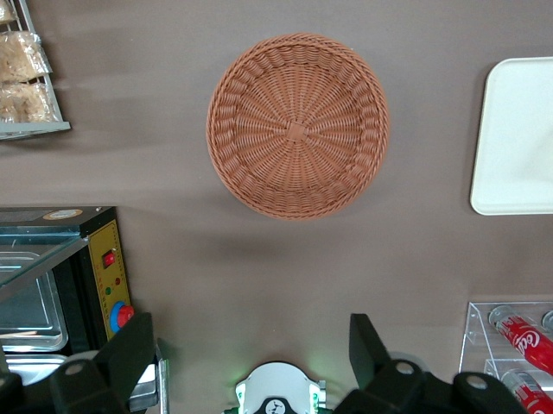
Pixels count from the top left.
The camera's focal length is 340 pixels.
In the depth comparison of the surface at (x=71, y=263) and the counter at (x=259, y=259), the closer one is the surface at (x=71, y=263).
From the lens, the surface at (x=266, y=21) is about 21.4 inches away.
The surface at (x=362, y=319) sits 5.4 inches from the camera.
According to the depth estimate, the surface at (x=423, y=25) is 21.2 inches from the camera.
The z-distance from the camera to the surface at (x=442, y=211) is 24.6 inches.
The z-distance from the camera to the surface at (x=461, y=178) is 23.9 inches.
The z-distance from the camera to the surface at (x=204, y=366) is 29.5 inches.
